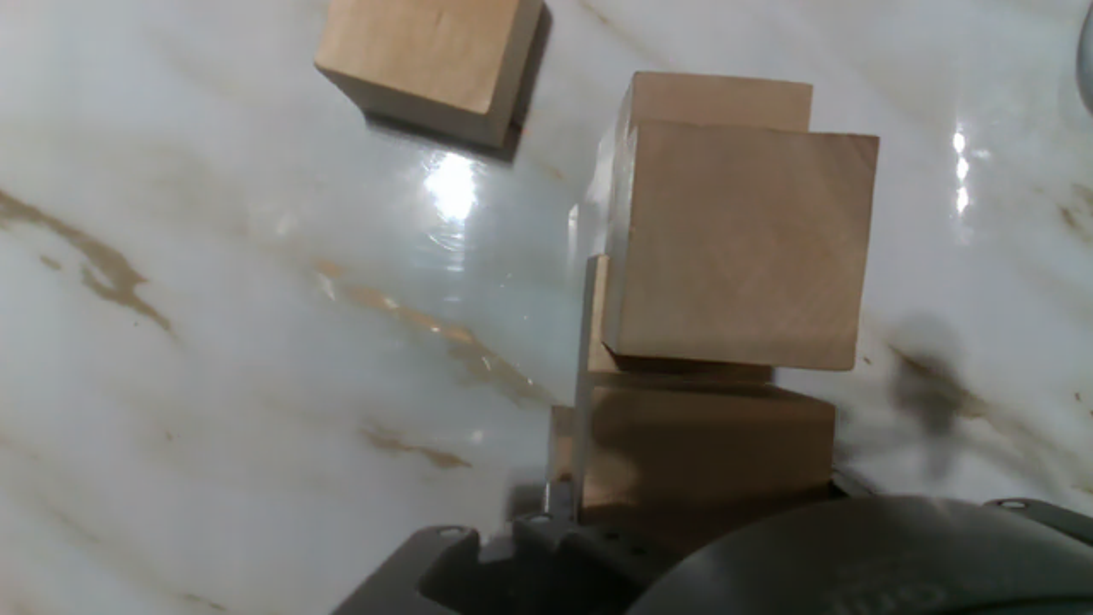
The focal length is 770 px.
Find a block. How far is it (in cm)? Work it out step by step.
Position in the image: (742, 207)
Opposite edges: (731, 362), (748, 126)
Size in the image = √((748 − 731)² + (362 − 126)²) = 237 px
Actual size ≈ 5.7 cm
Depth = focal length × actual size ÷ size in the image = 770 × 5.7 ÷ 237 = 18.5 cm
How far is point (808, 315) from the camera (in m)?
0.189
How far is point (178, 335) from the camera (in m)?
0.300
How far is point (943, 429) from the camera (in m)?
0.315
